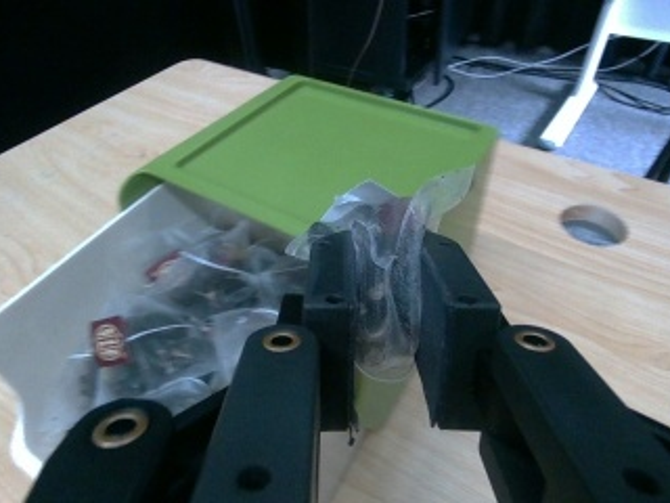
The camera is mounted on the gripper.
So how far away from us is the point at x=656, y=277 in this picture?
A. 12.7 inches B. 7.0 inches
A. 12.7 inches
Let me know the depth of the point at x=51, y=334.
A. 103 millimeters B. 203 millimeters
B. 203 millimeters
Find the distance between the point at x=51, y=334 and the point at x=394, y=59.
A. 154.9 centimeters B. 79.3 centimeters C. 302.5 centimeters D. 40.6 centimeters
A. 154.9 centimeters
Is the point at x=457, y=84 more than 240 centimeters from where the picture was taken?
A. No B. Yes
A. No
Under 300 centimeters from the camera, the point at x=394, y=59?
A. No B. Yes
B. Yes
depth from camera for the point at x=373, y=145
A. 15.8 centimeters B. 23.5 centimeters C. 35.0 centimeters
B. 23.5 centimeters
